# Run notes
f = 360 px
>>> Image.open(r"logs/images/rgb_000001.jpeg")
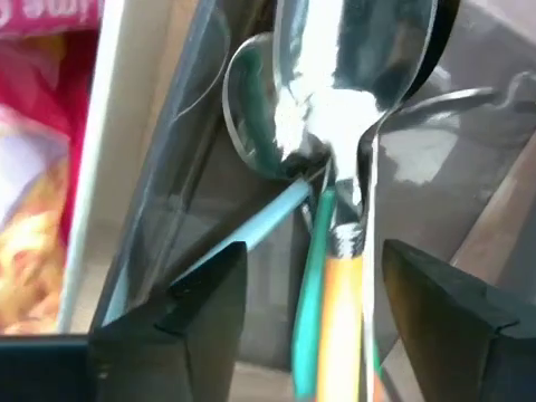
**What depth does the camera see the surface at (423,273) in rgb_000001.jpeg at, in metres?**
0.079 m.

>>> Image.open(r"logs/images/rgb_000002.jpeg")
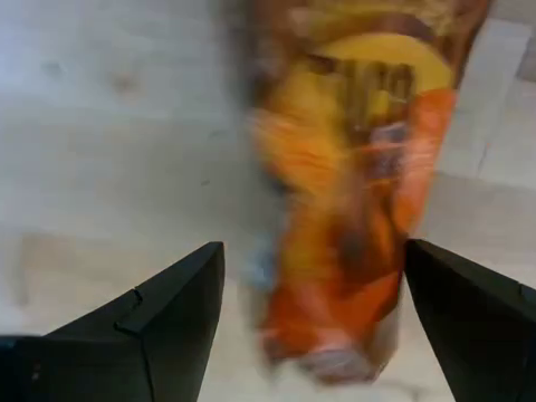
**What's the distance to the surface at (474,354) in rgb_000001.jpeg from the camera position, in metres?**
0.062 m.

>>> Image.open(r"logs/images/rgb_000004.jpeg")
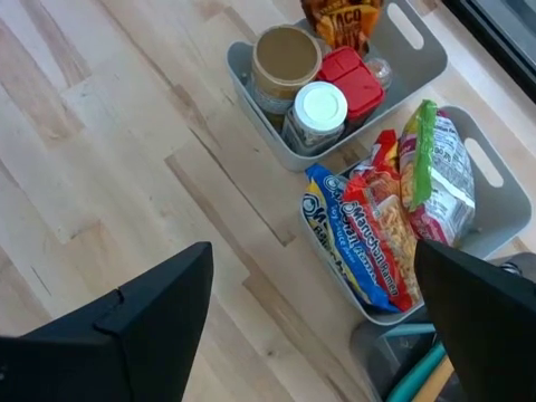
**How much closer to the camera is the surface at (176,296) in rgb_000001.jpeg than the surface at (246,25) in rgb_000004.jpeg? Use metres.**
0.361 m.

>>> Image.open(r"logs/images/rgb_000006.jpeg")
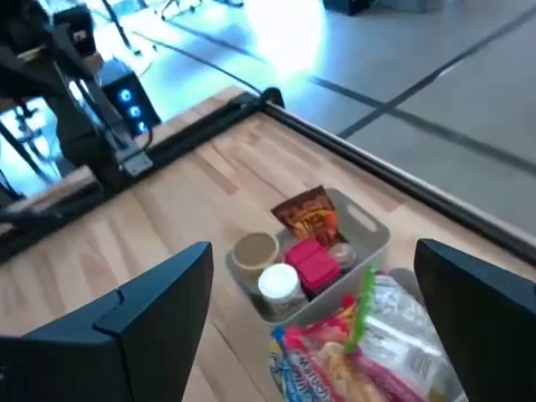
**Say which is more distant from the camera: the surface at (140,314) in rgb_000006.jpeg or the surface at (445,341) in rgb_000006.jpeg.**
The surface at (445,341) in rgb_000006.jpeg.

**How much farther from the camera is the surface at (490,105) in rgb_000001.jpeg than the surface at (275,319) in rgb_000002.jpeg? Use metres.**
0.043 m.

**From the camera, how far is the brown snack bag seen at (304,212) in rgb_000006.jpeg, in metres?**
0.491 m.

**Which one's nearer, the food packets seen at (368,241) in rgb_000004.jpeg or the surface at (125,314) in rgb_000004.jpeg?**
The surface at (125,314) in rgb_000004.jpeg.

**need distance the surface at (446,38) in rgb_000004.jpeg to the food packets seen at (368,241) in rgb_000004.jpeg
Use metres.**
0.320 m.

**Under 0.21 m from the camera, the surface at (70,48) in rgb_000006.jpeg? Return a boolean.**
False

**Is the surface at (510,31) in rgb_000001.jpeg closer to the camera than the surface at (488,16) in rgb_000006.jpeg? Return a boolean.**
True

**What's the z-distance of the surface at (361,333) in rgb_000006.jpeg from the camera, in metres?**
0.333 m.

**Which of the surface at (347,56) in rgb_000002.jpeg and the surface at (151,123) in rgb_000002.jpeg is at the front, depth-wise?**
The surface at (347,56) in rgb_000002.jpeg.

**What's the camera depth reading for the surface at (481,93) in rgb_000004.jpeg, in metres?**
0.430 m.

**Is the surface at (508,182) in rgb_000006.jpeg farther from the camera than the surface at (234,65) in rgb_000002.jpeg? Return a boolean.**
True

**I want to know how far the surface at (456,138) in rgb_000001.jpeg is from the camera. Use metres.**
0.142 m.

